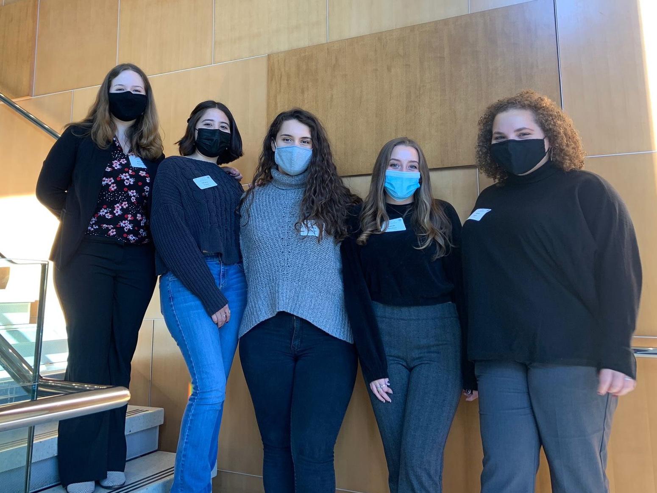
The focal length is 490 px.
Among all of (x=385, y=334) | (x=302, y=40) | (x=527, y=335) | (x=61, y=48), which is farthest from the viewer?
(x=61, y=48)

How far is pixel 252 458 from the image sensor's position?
2.47m

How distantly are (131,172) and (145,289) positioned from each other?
1.58ft

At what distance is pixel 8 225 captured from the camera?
2879 millimetres

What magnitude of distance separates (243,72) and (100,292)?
1.51 m

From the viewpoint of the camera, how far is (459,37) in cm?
227

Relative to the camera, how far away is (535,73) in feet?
6.99

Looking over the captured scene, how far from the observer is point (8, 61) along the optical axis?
3.42 metres

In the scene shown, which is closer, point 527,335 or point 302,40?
point 527,335

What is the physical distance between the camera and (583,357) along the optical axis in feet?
4.60

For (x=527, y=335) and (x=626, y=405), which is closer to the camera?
(x=527, y=335)

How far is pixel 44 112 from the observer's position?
327 cm

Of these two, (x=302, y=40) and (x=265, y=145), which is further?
(x=302, y=40)

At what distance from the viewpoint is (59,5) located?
3.35 metres

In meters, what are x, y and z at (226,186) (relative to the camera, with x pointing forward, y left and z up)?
(2.00, 0.42, 0.25)

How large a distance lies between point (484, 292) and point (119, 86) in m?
1.63

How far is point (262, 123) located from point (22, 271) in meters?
1.73

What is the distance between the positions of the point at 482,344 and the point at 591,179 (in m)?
0.62

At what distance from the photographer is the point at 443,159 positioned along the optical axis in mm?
2238

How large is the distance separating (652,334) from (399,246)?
1.06 meters

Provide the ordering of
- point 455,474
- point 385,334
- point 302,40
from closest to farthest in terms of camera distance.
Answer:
point 385,334
point 455,474
point 302,40

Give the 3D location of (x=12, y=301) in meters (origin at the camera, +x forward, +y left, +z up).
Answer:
(1.14, 0.74, -0.13)

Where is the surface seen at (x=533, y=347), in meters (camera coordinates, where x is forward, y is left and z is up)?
(1.45, -0.61, -0.30)
